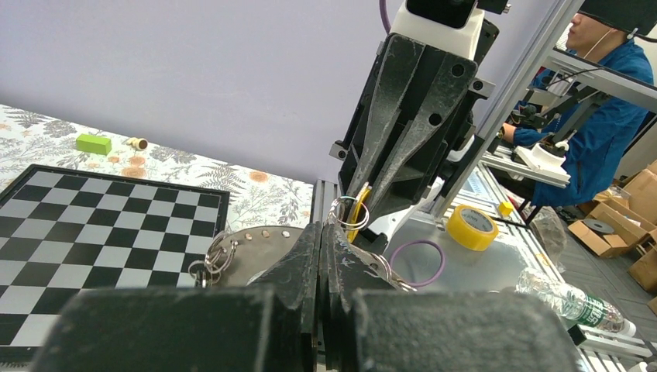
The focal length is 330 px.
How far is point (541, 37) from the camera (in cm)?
58.1
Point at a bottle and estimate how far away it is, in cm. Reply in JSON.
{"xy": [578, 306], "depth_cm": 62.4}
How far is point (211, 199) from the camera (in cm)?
60.0
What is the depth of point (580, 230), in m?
2.707
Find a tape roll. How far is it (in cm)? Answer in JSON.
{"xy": [472, 230], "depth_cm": 72.8}
